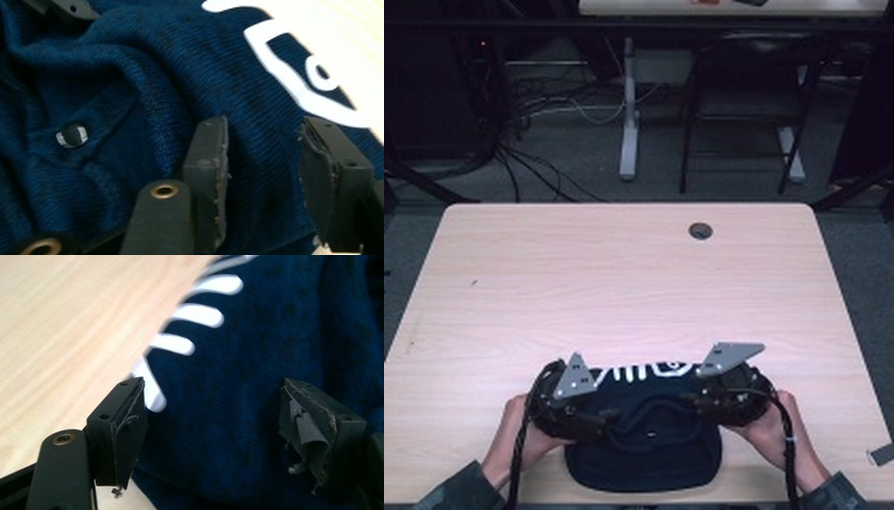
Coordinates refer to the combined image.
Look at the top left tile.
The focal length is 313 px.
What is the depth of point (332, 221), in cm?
7.5
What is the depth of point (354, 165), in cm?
7.4
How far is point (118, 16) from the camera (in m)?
0.117
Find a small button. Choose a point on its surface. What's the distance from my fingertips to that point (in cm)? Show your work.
Where the fingertips would meet: at (261, 141), depth: about 11.2 cm
Small button: at (70, 135), depth: about 14.0 cm
Ahead = object depth - fingertip depth = 14.0 - 11.2 = 2.8 cm
Right of the fingertips: about -8.4 cm
Down from the fingertips: about -0.1 cm
Straight-line distance = sqrt(ahead^2 + right^2 + down^2) = sqrt(2.8^2 + (-8.4)^2 + (-0.1)^2) = 8.9 cm
